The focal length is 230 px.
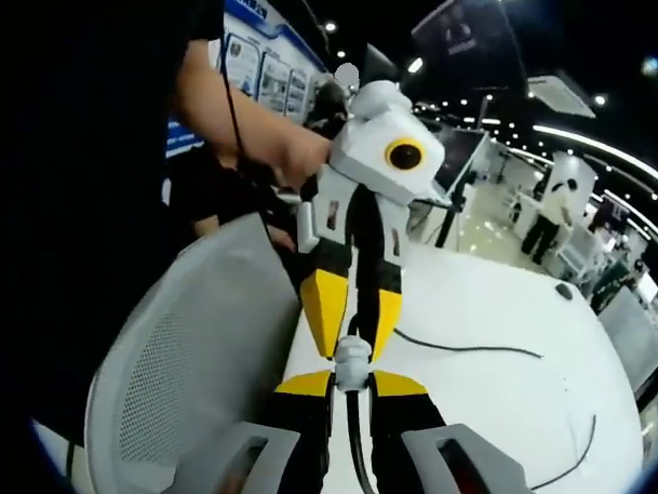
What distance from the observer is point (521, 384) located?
0.255m

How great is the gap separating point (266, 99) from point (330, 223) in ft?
8.475

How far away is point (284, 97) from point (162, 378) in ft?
9.948

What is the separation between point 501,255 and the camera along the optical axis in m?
2.454

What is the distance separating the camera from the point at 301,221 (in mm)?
144

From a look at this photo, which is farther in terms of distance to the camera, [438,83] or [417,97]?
[417,97]

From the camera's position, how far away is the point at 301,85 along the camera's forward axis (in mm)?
2638

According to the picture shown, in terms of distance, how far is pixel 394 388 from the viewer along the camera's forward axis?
3.10 inches

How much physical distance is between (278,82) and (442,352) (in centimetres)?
284.2

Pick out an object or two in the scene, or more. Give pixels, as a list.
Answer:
- cable (354, 438)

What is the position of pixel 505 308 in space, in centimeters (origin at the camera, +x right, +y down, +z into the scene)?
(44.7, 15.1, 44.0)

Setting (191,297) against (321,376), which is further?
(191,297)

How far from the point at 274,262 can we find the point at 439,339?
32.5 centimetres

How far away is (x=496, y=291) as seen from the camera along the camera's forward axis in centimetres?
49.6

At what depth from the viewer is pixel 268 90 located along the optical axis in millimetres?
2005

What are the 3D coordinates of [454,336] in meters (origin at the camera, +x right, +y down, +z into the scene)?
(0.236, 0.168, 0.361)

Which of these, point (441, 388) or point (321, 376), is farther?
point (441, 388)

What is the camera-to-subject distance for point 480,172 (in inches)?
174.77
